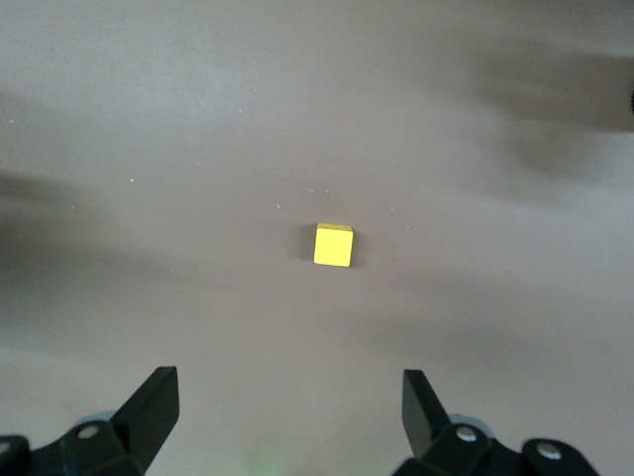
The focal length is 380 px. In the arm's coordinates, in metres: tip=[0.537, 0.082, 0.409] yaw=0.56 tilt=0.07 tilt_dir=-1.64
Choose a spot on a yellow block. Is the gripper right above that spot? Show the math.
Yellow block: pixel (333, 242)
Where the gripper would land: (319, 237)
Gap right in the picture ≈ 0.018 m
Gap up in the picture ≈ -0.007 m
Picture right, in the arm's axes = (cos(yaw), sin(yaw)) = (cos(0.56), sin(0.56)) = (0.847, 0.531)
Picture up, in the arm's axes = (-sin(yaw), cos(yaw)) = (-0.531, 0.847)
Move = gap right × picture right + gap up × picture up = 0.018 × (0.847, 0.531) + (-0.007) × (-0.531, 0.847) = (0.019, 0.004) m
Goal = tip + move = (0.537, 0.082) + (0.019, 0.004) = (0.556, 0.086) m
Distance to move = √(0.019² + 0.004²) = 0.019 m
Lined up (within 0.02 m)? 0.019 < 0.02, so yes
